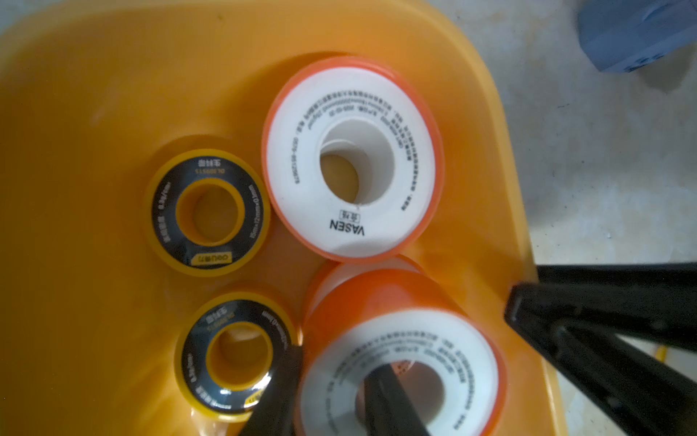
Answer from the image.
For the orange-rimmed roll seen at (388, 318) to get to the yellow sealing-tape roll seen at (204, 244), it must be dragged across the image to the left.
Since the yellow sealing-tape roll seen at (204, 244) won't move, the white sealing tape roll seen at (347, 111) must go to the left in the image to meet it.
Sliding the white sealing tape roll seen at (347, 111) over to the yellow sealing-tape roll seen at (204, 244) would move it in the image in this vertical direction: down.
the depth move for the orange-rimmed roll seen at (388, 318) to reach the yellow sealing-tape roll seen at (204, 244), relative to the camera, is farther
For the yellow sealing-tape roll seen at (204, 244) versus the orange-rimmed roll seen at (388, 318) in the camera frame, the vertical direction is up.
